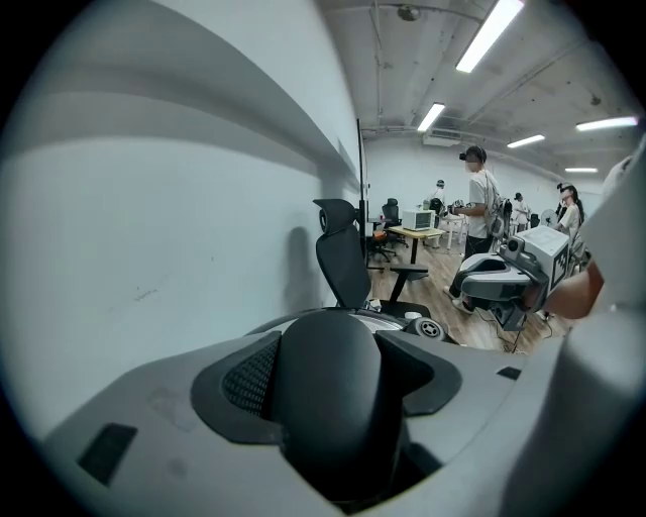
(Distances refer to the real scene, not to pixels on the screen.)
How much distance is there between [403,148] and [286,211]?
4.619 m

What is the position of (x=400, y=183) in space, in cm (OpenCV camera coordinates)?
(205.2, -205.7, 366.6)

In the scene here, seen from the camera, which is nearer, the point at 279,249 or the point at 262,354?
the point at 262,354

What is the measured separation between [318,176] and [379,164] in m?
3.794

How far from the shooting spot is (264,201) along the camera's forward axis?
19.85 inches

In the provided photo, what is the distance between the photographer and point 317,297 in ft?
3.400

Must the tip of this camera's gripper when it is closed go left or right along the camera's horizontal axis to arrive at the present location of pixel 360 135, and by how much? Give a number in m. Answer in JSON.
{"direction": "right", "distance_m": 0.230}

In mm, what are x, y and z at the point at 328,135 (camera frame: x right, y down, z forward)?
(19, -628, 655)

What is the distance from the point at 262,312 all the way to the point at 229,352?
0.492 metres

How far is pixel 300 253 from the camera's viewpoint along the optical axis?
30.69 inches

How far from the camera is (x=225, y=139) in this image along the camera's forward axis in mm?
310

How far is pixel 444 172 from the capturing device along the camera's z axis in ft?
10.453

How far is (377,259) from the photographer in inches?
112.30

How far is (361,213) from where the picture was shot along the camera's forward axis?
3.220 feet

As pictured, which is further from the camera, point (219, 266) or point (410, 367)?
point (219, 266)

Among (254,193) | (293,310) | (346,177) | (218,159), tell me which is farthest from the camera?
(346,177)

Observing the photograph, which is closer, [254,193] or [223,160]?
[223,160]

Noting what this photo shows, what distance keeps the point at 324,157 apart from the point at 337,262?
78.5 centimetres

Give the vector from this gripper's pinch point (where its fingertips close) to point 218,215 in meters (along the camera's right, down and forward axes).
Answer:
(-0.277, -0.163, 0.224)

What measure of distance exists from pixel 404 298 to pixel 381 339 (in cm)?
197.1

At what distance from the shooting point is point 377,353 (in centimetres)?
9.1

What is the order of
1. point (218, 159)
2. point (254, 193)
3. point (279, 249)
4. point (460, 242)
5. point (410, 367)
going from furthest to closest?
1. point (460, 242)
2. point (279, 249)
3. point (254, 193)
4. point (218, 159)
5. point (410, 367)

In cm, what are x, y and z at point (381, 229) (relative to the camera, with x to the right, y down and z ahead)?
(108.6, -56.1, 282.1)

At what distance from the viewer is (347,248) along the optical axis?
0.792 metres

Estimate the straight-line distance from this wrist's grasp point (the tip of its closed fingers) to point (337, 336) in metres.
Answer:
0.015

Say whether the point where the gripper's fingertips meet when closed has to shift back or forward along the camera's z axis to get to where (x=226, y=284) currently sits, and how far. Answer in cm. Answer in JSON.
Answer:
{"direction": "forward", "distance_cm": 25.7}

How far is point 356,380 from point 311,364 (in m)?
0.028
